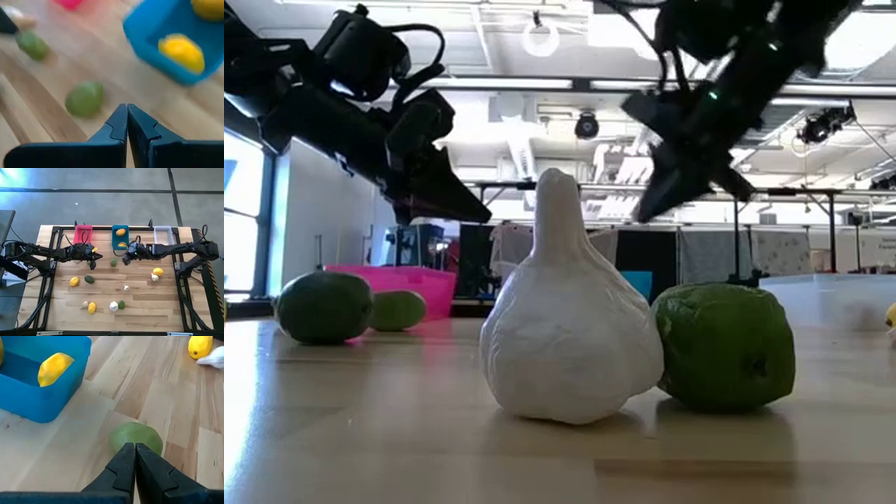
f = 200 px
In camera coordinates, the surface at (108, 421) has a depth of 26.7 cm.
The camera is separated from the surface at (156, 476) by 6.7 cm.
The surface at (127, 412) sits 28.4 cm from the camera.
